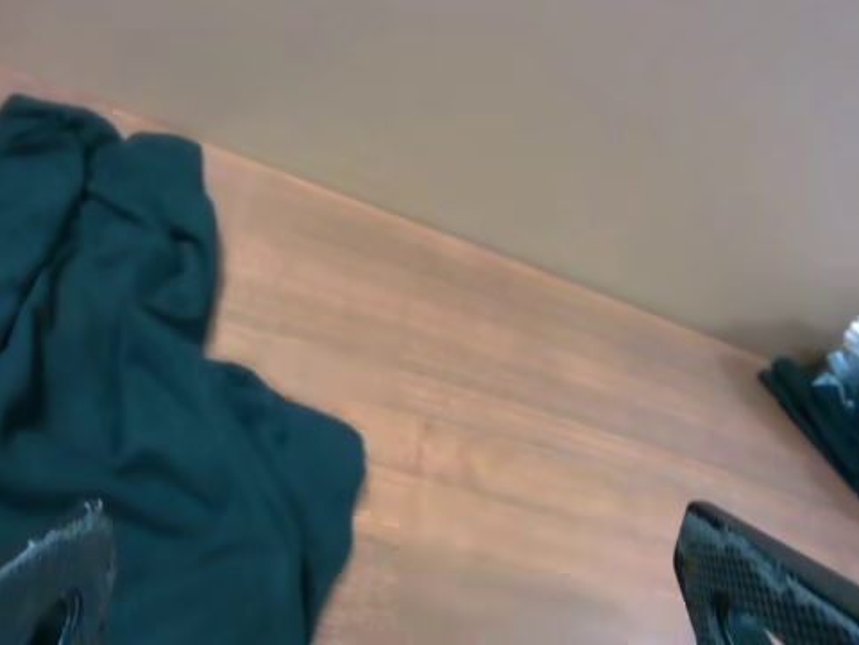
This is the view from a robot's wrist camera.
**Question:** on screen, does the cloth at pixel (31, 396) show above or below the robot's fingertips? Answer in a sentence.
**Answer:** The cloth at pixel (31, 396) appears above the robot's fingertips in the photo.

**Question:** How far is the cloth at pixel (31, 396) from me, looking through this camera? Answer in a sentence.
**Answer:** The camera is 0.294 metres from the cloth at pixel (31, 396).

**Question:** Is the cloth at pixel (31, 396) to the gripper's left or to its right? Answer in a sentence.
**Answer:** The answer is left.

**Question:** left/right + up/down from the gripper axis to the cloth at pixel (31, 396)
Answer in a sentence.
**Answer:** The sideways and vertical offset from the gripper's axis to the cloth at pixel (31, 396) is 0.188 metres left and 0.091 metres down.

